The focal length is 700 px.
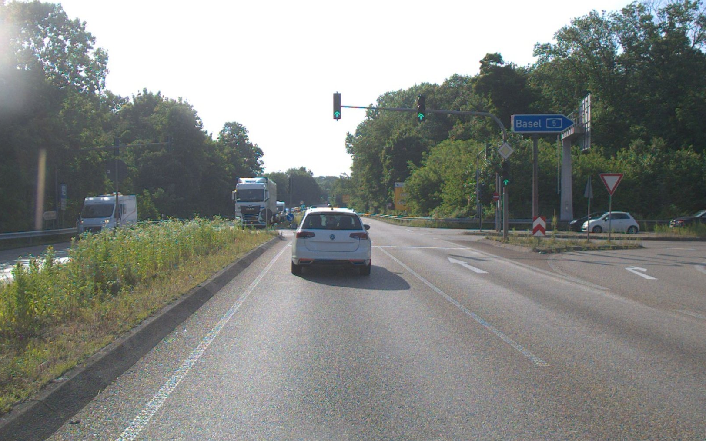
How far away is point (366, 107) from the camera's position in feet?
106

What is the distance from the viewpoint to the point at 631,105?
8022cm

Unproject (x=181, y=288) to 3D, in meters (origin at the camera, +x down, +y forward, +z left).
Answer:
(1.04, 11.34, 2.78)

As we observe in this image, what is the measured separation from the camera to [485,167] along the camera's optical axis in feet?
198

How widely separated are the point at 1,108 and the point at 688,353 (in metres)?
37.4

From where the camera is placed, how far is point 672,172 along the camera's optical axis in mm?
60882

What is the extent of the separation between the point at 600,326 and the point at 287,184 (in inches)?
1729

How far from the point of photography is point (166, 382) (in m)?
6.11

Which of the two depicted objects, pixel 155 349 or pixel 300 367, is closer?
pixel 300 367

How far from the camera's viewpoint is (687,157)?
205 feet

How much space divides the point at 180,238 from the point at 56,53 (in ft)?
134

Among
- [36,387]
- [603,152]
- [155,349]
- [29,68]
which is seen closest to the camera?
[36,387]

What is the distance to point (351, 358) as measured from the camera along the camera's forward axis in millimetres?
7217

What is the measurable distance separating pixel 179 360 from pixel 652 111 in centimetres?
8221

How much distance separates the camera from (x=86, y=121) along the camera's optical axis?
47780mm

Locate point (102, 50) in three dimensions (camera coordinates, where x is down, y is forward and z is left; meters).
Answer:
(-11.24, 48.18, 17.45)

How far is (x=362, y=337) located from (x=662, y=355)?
3312 mm

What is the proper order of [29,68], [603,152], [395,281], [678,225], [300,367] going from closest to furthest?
[300,367] → [395,281] → [29,68] → [678,225] → [603,152]

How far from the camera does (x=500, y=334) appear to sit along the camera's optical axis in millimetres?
8781

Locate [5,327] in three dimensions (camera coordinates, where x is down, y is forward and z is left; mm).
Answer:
(1036, 7046, 3516)

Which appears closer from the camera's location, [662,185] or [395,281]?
[395,281]

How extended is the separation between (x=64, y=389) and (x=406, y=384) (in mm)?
2809
